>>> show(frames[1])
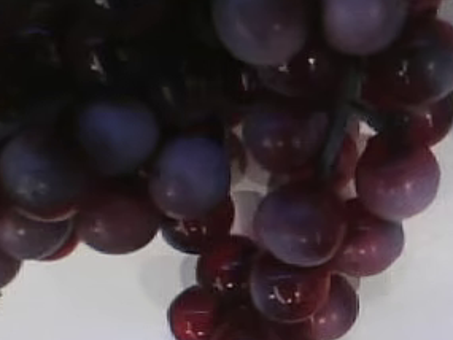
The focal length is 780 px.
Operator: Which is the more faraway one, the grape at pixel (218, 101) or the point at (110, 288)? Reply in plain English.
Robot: The more distant is the point at (110, 288).
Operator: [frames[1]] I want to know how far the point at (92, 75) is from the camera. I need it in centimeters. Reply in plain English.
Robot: Somewhere near 16.1 cm.
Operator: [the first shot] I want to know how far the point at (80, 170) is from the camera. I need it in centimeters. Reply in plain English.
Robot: Roughly 15.9 cm from the viewpoint.
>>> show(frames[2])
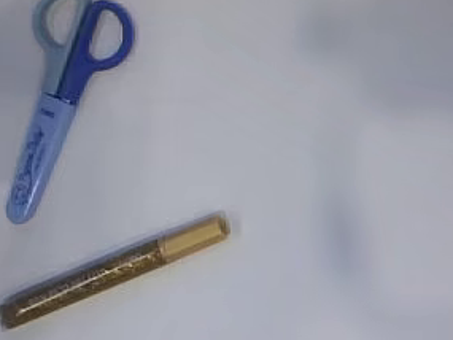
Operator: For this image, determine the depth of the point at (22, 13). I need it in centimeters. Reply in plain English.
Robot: Around 42.4 cm.
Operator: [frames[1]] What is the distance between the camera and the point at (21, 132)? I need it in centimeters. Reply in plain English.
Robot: Close to 15.8 cm.
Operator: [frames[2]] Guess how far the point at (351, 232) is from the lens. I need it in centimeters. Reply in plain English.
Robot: 36.3 cm or so.
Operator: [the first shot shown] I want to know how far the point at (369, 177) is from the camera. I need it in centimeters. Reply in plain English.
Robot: 16.2 cm.
